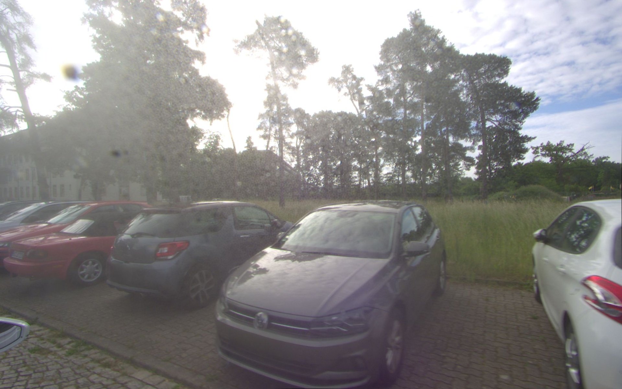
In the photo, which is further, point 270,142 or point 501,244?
point 270,142

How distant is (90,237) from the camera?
227 inches

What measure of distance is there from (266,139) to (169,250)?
5607 centimetres

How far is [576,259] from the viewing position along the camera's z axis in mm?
2605

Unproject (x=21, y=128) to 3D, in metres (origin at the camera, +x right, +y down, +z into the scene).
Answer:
(-24.80, -5.94, 27.19)

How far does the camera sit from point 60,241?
5.42m

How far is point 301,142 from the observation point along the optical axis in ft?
181

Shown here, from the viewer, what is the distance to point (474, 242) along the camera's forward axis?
24.6 ft

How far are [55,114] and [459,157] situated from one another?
48.0 m

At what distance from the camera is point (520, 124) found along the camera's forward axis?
39.5 metres

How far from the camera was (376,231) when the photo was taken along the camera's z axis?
17.3ft

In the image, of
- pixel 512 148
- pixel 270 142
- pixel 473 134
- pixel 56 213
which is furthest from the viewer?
pixel 270 142

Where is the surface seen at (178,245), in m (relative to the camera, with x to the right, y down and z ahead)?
(-1.80, 0.59, 4.31)

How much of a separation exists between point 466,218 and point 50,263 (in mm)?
9952

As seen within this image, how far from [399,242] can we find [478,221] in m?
7.49

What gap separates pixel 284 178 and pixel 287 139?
3318cm

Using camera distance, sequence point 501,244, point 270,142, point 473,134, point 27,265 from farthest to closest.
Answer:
point 270,142 > point 473,134 > point 501,244 > point 27,265

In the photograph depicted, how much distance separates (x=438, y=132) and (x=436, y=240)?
52.4 metres

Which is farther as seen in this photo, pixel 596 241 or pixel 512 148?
pixel 512 148

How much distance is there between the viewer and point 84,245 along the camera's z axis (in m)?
5.62

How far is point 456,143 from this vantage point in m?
48.9

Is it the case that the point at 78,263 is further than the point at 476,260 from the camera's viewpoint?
No

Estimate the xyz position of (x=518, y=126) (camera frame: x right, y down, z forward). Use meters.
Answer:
(25.80, -8.90, 39.70)
